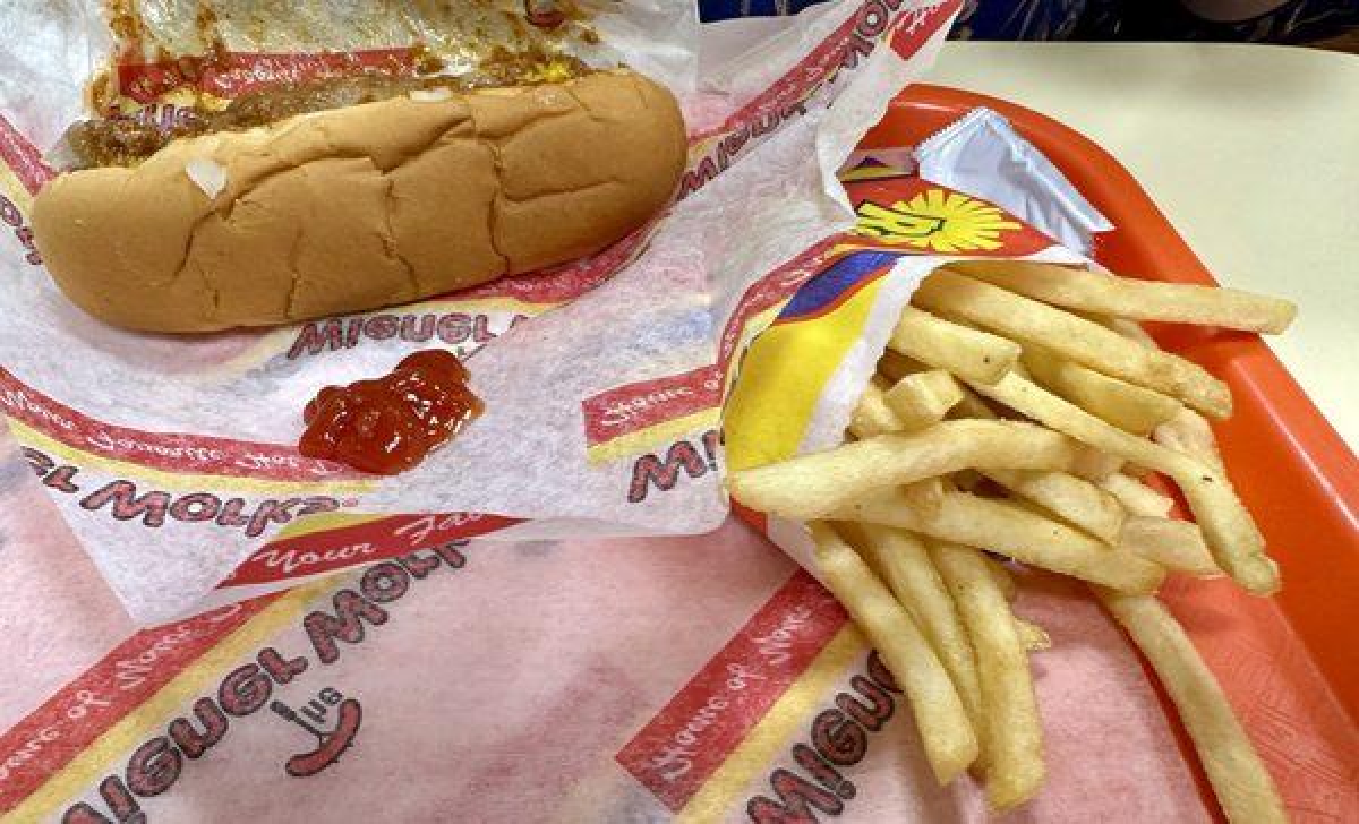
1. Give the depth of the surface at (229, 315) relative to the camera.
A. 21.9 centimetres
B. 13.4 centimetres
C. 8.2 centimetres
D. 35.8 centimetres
D.
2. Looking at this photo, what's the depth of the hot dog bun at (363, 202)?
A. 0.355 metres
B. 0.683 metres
A.
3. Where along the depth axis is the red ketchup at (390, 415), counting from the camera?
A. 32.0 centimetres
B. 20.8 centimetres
A.
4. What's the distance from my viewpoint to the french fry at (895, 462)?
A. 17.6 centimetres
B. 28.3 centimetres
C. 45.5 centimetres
B.
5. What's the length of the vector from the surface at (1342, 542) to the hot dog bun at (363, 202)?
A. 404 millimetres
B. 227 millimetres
B.
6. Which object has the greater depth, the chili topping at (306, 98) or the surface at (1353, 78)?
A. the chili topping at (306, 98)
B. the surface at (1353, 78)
B.
